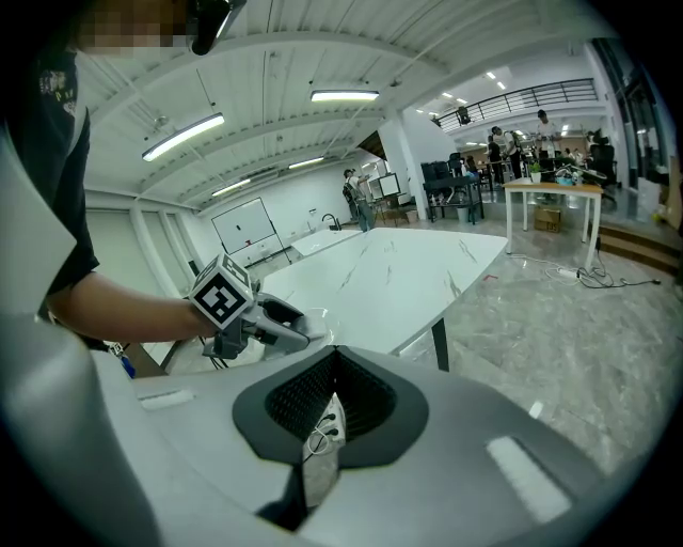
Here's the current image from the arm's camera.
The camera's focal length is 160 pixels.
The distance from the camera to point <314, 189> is 481 cm.
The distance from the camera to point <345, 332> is 28 cm.
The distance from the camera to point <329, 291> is 45 cm.
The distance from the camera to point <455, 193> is 269 cm.
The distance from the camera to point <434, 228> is 293 cm.
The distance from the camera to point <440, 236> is 53 cm.
